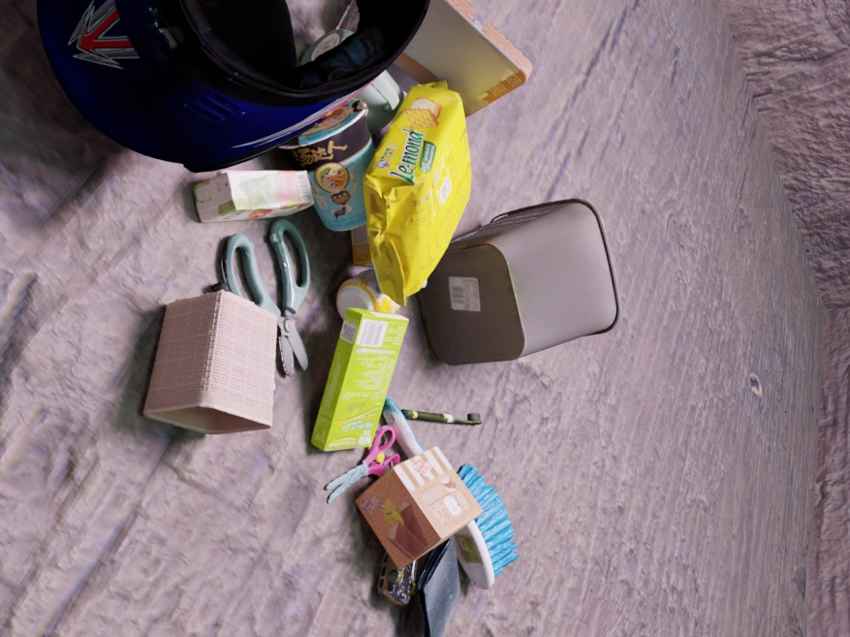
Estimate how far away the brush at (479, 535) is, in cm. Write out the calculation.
Edges: (389, 398), (489, 589)
Physical span across the view ≈ 27.5 cm
Apparent span = √((489 − 389)² + (589 − 398)²) = 216 px
Focal length ≈ 890 px
Depth = focal length × physical span / apparent span = 890 × 27.5 / 216 = 113.3 cm
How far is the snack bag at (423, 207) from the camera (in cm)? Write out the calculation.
Edges: (459, 97), (376, 278)
Physical span across the view ≈ 22.7 cm
Apparent span = √((459 − 376)² + (278 − 97)²) = 199 px
Depth = focal length × physical span / apparent span = 890 × 22.7 / 199 = 101.5 cm
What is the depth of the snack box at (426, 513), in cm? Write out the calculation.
Edges: (374, 533), (458, 475)
Physical span across the view ≈ 11.7 cm
Apparent span = √((458 − 374)² + (533 − 475)²) = 102 px
Depth = focal length × physical span / apparent span = 890 × 11.7 / 102 = 102.1 cm
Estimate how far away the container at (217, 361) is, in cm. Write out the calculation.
Edges: (210, 292), (209, 434)
Physical span across the view ≈ 13.0 cm
Apparent span = √((210 − 209)² + (434 − 292)²) = 142 px
Depth = focal length × physical span / apparent span = 890 × 13.0 / 142 = 81.5 cm
